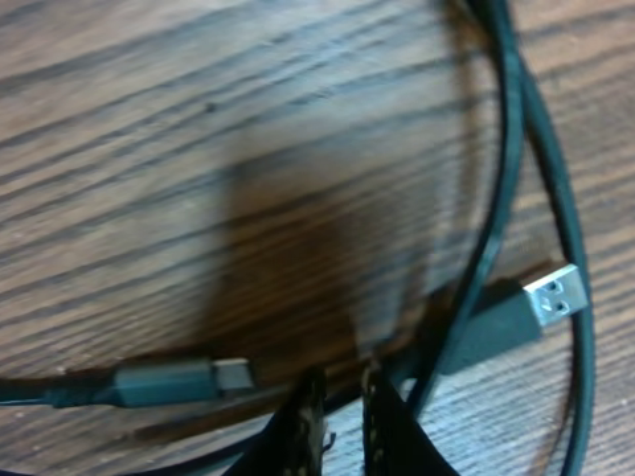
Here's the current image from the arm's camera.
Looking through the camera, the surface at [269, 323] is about 10 cm away.
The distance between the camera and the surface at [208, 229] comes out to 10 cm.
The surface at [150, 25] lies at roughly 9 cm from the camera.
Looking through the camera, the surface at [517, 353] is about 10 cm away.
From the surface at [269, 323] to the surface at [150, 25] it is 7 cm.
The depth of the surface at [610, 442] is 11 cm.
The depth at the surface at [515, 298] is 10 cm.
